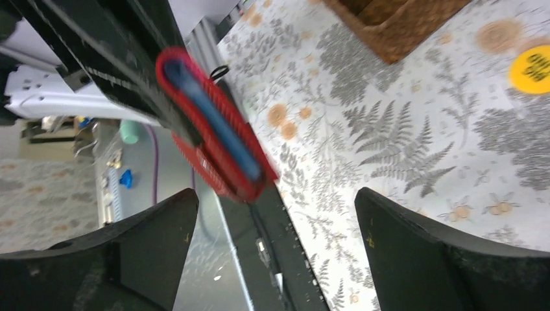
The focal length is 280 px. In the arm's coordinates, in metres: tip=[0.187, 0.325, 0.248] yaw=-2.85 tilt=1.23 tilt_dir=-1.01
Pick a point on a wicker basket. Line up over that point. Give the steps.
Wicker basket: at (392, 24)
Going straight down, the gripper lands at: (276, 193)
Error right in the image ≈ 0.039 m
Error up in the image ≈ 0.199 m
Image right, in the arm's axes = (cos(yaw), sin(yaw)) = (cos(-2.85), sin(-2.85)) = (-0.958, -0.287)
Image up, in the arm's axes = (-sin(yaw), cos(yaw)) = (0.287, -0.958)
Move = error right · image right + error up · image up = 0.039 · (-0.958, -0.287) + 0.199 · (0.287, -0.958) = (0.020, -0.202) m
New position = tip + move = (0.187, 0.325) + (0.020, -0.202) = (0.207, 0.123) m
Distance to move = √(0.020² + (-0.202)²) = 0.203 m
Lined up to begin with (within 0.02 m)? 0.203 ≥ 0.02, so no
